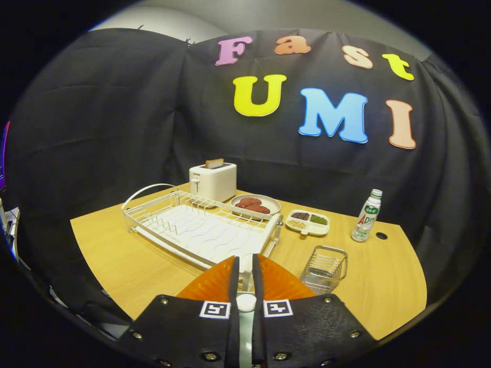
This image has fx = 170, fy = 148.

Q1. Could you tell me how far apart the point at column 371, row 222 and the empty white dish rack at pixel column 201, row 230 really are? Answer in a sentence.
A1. The empty white dish rack at pixel column 201, row 230 lies at a distance from the point at column 371, row 222 of about 53.3 cm.

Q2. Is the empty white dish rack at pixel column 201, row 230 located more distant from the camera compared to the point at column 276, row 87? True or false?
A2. False

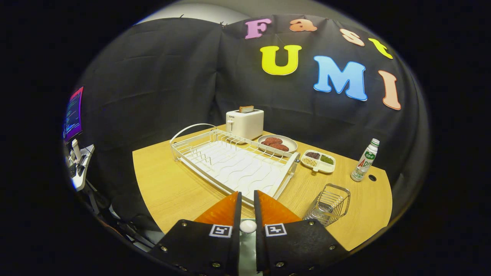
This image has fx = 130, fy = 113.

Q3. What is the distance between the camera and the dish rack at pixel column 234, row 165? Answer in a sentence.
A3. In this image, the depth of the dish rack at pixel column 234, row 165 is roughly 44.2 cm.

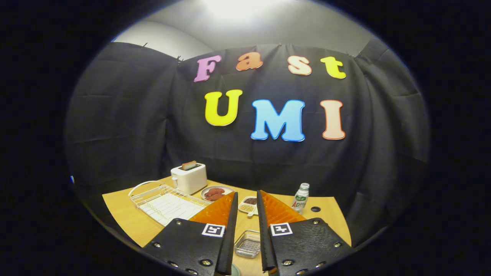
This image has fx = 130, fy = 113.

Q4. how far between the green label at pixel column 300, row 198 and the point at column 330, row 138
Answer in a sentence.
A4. The point at column 330, row 138 lies at a distance from the green label at pixel column 300, row 198 of about 49.4 cm.

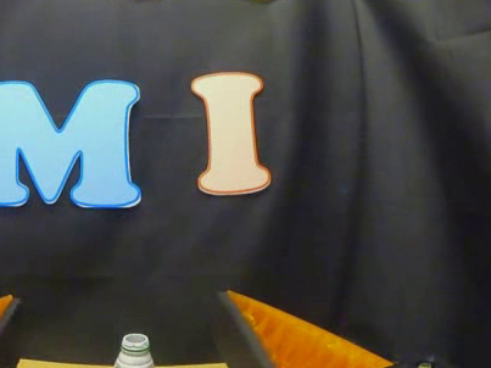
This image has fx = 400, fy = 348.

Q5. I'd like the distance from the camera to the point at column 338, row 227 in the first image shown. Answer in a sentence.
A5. The camera depth at the point at column 338, row 227 in the first image shown is 56.4 cm.

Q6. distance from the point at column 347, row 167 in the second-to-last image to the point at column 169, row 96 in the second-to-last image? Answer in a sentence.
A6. Between the point at column 347, row 167 in the second-to-last image and the point at column 169, row 96 in the second-to-last image, the distance is 163.5 cm.

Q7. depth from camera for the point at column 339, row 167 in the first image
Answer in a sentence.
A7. The depth of the point at column 339, row 167 in the first image is 74.3 cm.

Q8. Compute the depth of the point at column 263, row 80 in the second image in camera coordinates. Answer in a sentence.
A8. From the look of it, the point at column 263, row 80 in the second image is 77.8 cm from the camera.

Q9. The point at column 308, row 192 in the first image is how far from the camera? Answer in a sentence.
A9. The depth of the point at column 308, row 192 in the first image is 83.7 cm.

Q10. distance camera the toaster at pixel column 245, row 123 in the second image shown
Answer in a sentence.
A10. Looking through the camera, the toaster at pixel column 245, row 123 in the second image shown is about 59.0 cm away.

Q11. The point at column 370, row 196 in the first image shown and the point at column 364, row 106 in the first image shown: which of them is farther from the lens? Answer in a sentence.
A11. Of the point at column 370, row 196 in the first image shown and the point at column 364, row 106 in the first image shown, the more remote from the camera is the point at column 364, row 106 in the first image shown.

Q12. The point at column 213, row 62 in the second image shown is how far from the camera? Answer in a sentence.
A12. From the look of it, the point at column 213, row 62 in the second image shown is 85.0 cm from the camera.

